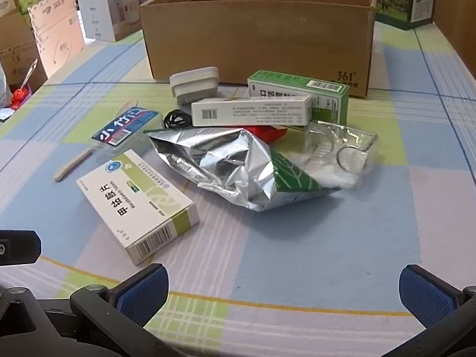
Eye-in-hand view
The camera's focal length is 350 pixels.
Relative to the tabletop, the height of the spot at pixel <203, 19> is 4 in.
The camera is 9 in above the tabletop.
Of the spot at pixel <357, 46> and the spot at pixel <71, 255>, the spot at pixel <71, 255> is lower.
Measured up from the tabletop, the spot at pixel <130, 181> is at 1 in.
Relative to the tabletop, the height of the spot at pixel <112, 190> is 1 in.
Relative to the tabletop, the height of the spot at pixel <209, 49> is 2 in.
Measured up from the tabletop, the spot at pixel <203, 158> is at 1 in.
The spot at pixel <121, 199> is 1 in above the tabletop.
